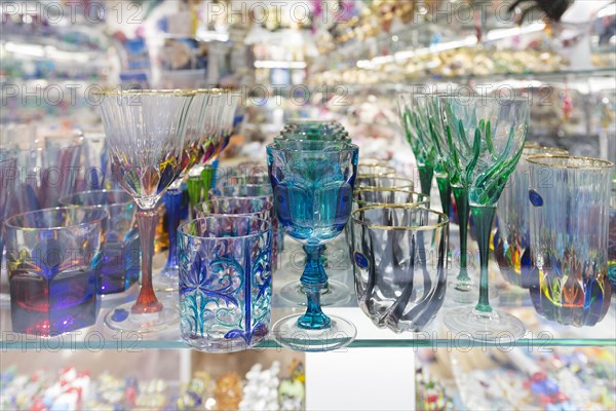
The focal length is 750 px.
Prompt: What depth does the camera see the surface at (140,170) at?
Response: Estimated at 0.676 metres.

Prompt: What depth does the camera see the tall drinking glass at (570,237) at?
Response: Estimated at 0.667 metres.

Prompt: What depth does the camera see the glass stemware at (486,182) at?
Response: Estimated at 0.675 metres.

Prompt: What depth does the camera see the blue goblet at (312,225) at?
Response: Estimated at 0.638 metres.

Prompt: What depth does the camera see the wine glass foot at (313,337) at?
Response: Estimated at 0.659 metres.

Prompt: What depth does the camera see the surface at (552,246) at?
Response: Estimated at 0.678 metres.

